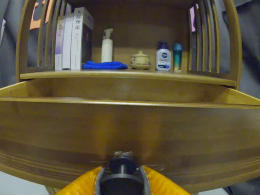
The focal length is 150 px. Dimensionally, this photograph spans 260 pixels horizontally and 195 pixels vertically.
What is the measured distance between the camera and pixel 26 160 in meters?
0.137

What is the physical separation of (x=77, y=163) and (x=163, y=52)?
57.5cm

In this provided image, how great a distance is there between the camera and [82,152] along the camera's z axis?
134 millimetres

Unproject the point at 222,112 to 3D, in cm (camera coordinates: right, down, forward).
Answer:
(9.0, 1.4, 12.8)

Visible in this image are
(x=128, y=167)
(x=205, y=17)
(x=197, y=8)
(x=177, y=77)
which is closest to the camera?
(x=128, y=167)

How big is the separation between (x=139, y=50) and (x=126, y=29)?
123mm

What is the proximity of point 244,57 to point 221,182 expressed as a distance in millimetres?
1025

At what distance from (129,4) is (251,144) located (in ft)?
2.380

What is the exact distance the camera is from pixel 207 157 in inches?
5.47

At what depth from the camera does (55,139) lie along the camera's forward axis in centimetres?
13.1

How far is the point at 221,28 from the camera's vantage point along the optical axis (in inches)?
32.37

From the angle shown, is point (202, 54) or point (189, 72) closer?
point (202, 54)

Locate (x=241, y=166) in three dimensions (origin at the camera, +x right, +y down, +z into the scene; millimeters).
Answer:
(155, 103, 145)

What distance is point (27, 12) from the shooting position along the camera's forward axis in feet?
0.874

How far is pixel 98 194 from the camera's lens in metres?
0.079

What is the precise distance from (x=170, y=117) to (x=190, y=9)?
69.0 centimetres

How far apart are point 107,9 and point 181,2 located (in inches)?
13.27

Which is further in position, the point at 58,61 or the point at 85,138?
the point at 58,61

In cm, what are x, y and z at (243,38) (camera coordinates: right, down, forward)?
(77.3, -48.3, 74.2)

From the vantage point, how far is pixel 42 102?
12.3cm

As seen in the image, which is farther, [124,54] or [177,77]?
[124,54]

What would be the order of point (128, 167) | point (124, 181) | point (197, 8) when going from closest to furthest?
point (124, 181) < point (128, 167) < point (197, 8)

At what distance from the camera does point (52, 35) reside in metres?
0.454
